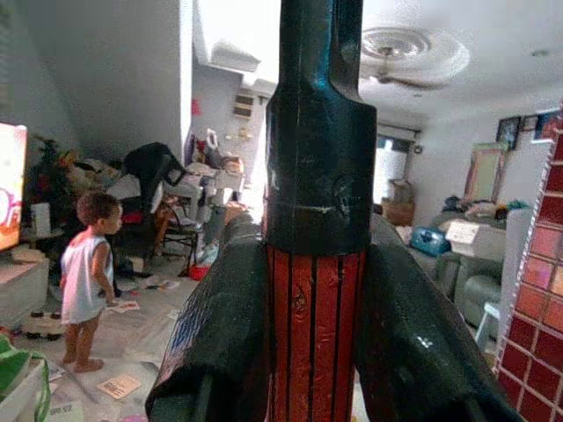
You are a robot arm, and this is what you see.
What's the camera depth reading for the point at x=354, y=192? Answer in mm. Return JSON. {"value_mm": 68}
What's the camera depth reading for the point at x=370, y=178? Answer in mm. Return JSON. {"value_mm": 71}
Can you tell me which is farther away, the point at x=318, y=376 or the point at x=32, y=361? Return JSON. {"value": "point at x=32, y=361"}
I'd like the distance from the camera to the point at x=299, y=75. Answer in mm. Return JSON. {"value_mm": 65}
Guess how far the point at x=252, y=250 is from the lens. Answer in mm. Return JSON. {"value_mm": 75}
camera to the point at x=192, y=305 distance pls
Answer in mm. Return JSON. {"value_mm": 63}
